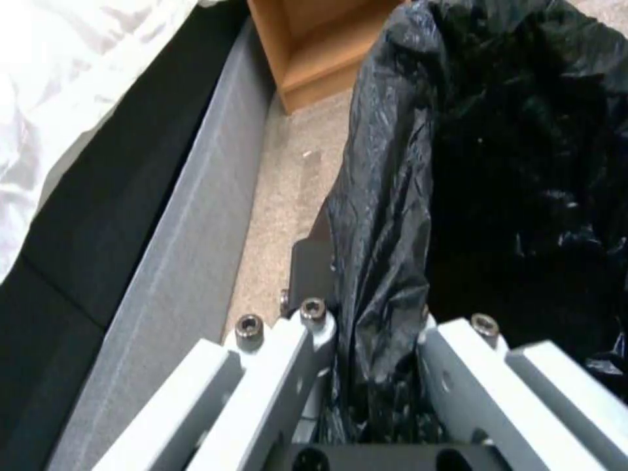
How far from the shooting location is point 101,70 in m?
0.409

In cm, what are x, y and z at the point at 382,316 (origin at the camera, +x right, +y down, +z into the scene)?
(2.1, 1.8, 9.4)

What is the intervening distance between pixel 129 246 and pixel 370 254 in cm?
48.1

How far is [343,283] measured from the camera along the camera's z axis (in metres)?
0.101

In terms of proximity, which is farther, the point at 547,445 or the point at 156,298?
the point at 156,298

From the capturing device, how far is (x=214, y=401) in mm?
77

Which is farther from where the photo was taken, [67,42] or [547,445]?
[67,42]

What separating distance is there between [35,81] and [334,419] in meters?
0.409

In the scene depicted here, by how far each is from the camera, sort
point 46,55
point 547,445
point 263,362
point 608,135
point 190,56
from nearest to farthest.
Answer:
point 547,445 → point 263,362 → point 608,135 → point 46,55 → point 190,56

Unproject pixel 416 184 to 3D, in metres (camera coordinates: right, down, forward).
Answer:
(0.034, -0.012, 0.104)

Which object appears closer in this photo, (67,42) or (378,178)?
(378,178)

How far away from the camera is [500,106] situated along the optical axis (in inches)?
5.77

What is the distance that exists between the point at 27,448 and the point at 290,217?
19.94 inches

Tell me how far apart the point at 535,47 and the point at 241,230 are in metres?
0.641

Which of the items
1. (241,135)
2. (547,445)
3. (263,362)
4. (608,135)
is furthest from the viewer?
(241,135)

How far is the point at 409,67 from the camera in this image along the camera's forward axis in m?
0.113

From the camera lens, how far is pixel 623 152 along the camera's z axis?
13.8cm

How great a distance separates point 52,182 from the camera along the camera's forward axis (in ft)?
1.160

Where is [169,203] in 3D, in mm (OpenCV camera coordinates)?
(-252, -39, 559)

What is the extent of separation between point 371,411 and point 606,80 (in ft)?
0.460

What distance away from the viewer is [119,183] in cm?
47.9

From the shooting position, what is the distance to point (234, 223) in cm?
70.1

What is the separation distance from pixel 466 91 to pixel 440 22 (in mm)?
30
